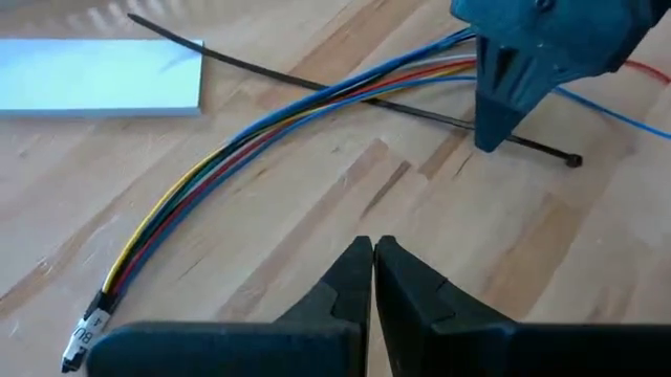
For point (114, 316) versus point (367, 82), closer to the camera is point (114, 316).
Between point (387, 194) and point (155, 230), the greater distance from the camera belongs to point (387, 194).
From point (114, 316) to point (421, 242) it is 7.2 inches.
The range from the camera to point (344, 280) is 2.9 inches.
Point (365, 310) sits 2.4 inches from the camera.
